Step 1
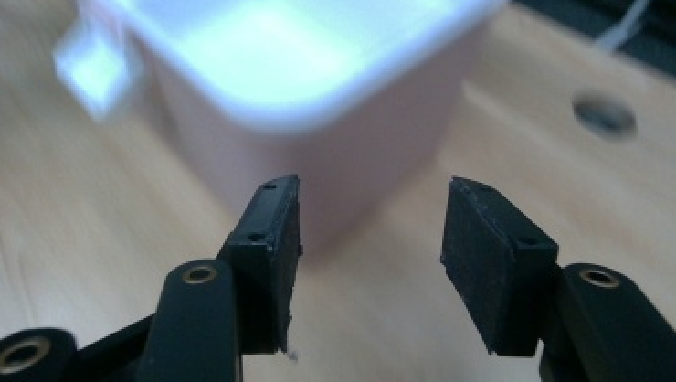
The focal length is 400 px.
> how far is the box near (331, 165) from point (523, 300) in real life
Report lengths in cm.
approximately 12.3cm
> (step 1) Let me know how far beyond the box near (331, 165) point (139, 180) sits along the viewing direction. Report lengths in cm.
approximately 8.5cm
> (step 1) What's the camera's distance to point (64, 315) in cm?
approximately 21.6cm
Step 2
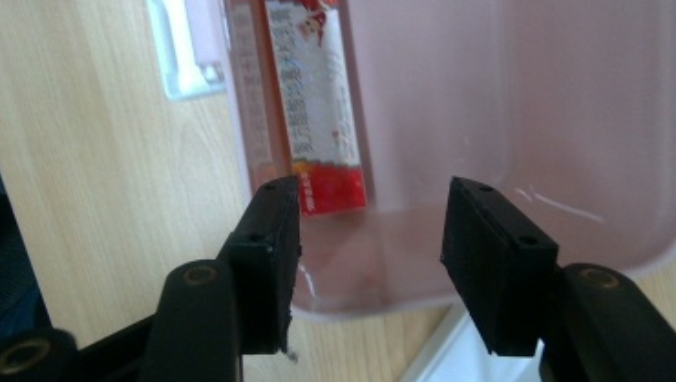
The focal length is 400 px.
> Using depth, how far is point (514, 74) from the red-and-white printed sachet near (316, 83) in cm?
approximately 12.6cm
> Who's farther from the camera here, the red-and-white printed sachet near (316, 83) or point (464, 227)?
the red-and-white printed sachet near (316, 83)
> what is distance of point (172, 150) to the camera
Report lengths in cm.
approximately 25.4cm
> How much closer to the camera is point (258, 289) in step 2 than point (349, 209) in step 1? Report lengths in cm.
15.6cm
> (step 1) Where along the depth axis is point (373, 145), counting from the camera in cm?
approximately 20.0cm
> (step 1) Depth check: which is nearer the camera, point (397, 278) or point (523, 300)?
point (523, 300)
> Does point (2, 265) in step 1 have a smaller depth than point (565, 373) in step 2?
no
